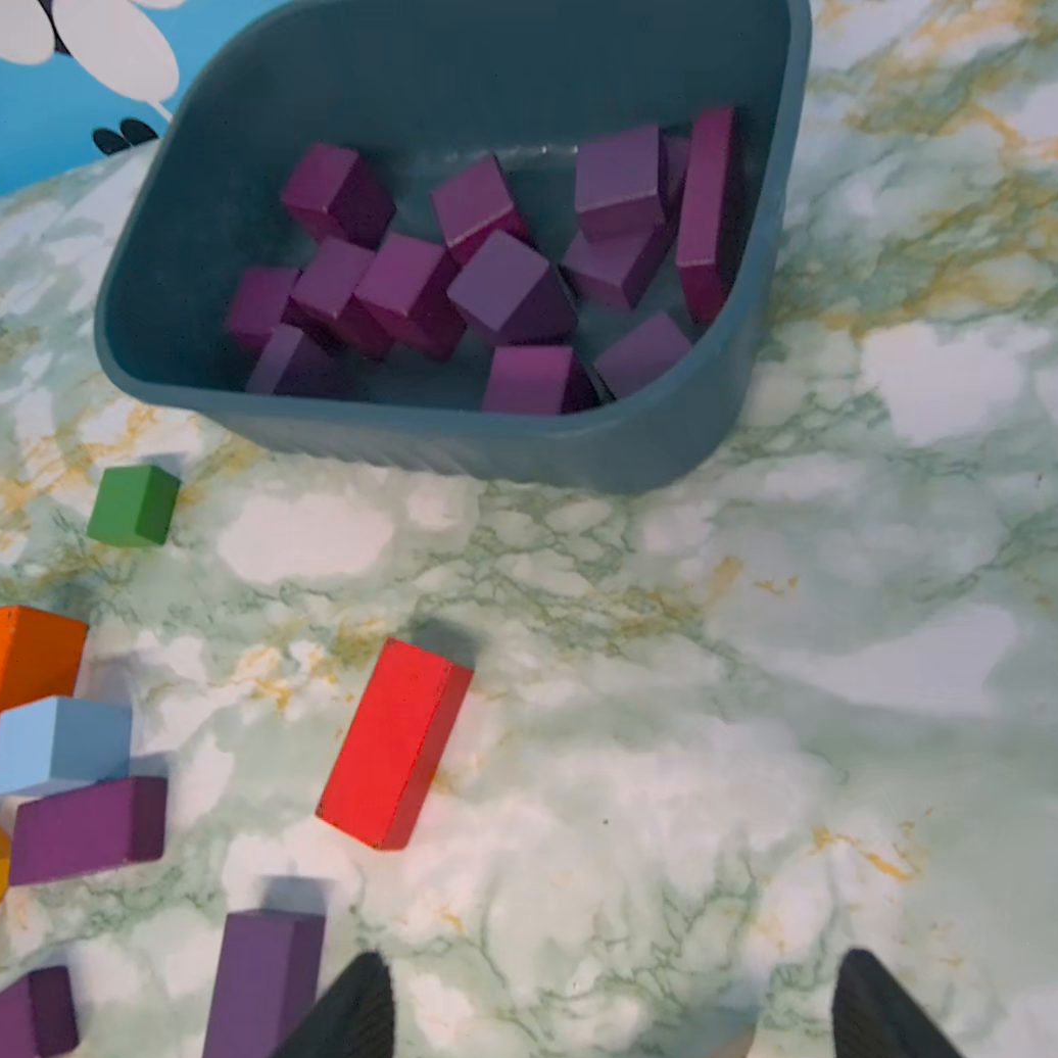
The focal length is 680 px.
Right or left: which direction should I push the purple cube seen at (x=334, y=197) to close its gap with the photo's centre line? Answer: right
After the wrist spins the camera half a turn around its viewing axis, where would the purple cube seen at (x=334, y=197) be relative to the long purple bar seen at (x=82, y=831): left or right? Answer: left
Which way, left or right, is the wrong direction to pan the camera to centre the long purple bar? Answer: right
In a top-to-bottom list of what's in the photo, would the purple cube seen at (x=334, y=197) be placed after the long purple bar? Answer: no
